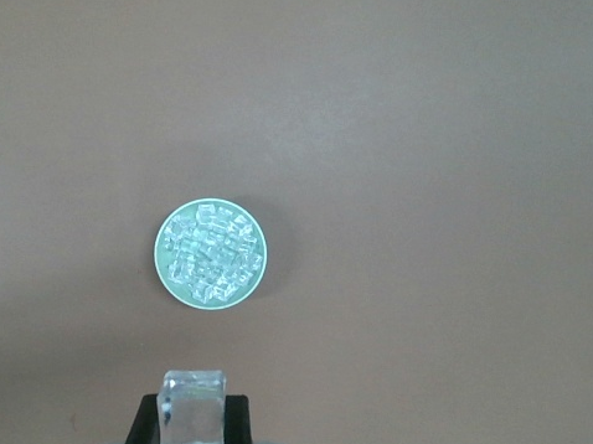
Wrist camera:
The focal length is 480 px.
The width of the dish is 135 mm.
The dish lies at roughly 588 mm from the camera.
